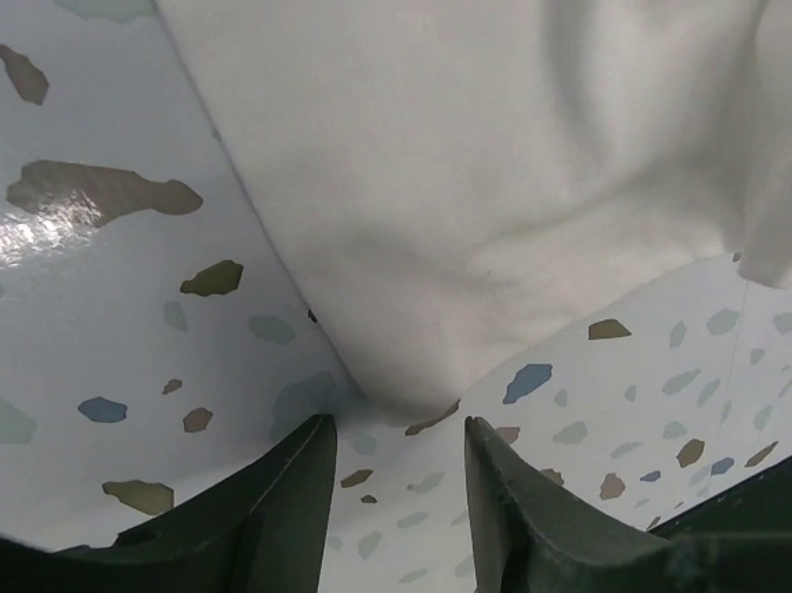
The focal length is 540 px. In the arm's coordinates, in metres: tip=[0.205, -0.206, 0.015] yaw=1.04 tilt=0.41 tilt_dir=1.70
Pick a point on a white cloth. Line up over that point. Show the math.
White cloth: pixel (469, 172)
Where the gripper would land: (389, 405)
Error right in the image ≈ 0.021 m
Error up in the image ≈ 0.065 m
Image right, in the arm's axes = (cos(yaw), sin(yaw)) = (cos(1.04), sin(1.04)) = (0.506, 0.862)
Image up, in the arm's axes = (-sin(yaw), cos(yaw)) = (-0.862, 0.506)
Move = error right × image right + error up × image up = 0.021 × (0.506, 0.862) + 0.065 × (-0.862, 0.506) = (-0.045, 0.051) m
New position = tip + move = (0.205, -0.206) + (-0.045, 0.051) = (0.160, -0.155) m
Distance to move = √((-0.045)² + 0.051²) = 0.068 m
Already lined up (within 0.02 m)? 0.068 ≥ 0.02, so no
